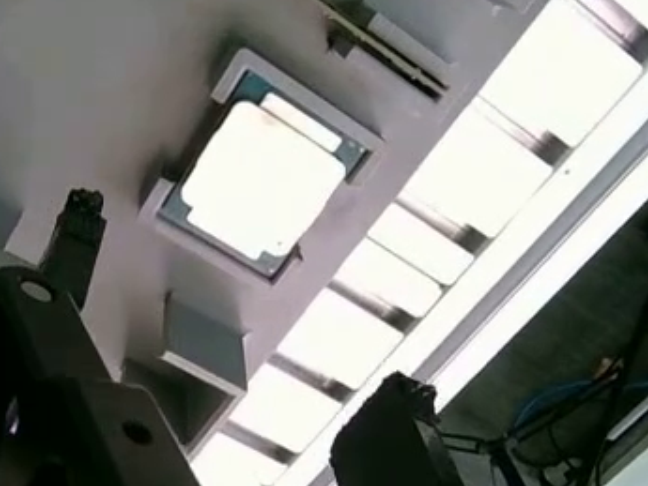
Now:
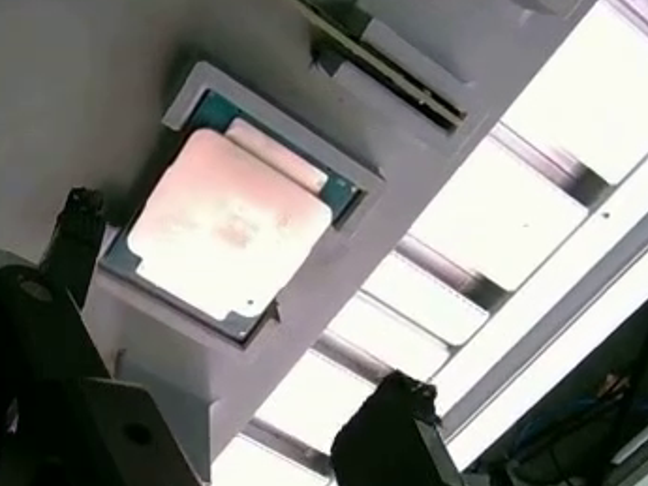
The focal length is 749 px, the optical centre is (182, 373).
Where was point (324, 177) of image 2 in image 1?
[338, 139]
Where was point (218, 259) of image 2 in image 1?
[254, 207]
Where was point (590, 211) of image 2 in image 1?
[554, 169]
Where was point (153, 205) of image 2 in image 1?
[201, 164]
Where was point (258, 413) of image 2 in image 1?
[282, 345]
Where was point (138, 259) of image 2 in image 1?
[188, 209]
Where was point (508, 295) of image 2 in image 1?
[488, 241]
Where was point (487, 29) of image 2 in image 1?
[466, 20]
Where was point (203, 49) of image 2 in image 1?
[244, 38]
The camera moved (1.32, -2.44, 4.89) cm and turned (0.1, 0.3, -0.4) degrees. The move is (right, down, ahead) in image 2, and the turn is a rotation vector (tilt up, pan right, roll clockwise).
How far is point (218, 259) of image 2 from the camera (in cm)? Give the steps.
Match in image 1: (254, 207)
Lens distortion: small
With the camera's turn undone = (254, 207) rotated by (-0.1, -0.3, 0.4) degrees = (251, 209)
Shift in y = 209 - 259 = -50 px
Pixels from centre = 209 - 373 = -164 px
Depth = (focal length × move down - pixels from centre × move ahead) / shift = (749 × (-2.44) - (-164) × 4.89) / (-50) = (-1827.56 - (-801.96)) / (-50) = -1025.6 / (-50) = 20.5 cm
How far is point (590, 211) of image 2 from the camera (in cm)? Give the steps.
Match in image 1: (554, 169)
Lens distortion: small
With the camera's turn undone = (554, 169) rotated by (-0.1, -0.3, 0.4) degrees = (550, 174)
Shift in x = 550 - 590 = -40 px
Pixels from centre = 550 - 182 = 368 px
Depth = (focal length × move right - pixels from centre × move ahead) / shift = (749 × 1.32 - 368 × 4.89) / (-40) = (988.68 - 1799.52) / (-40) = -810.84 / (-40) = 20.3 cm
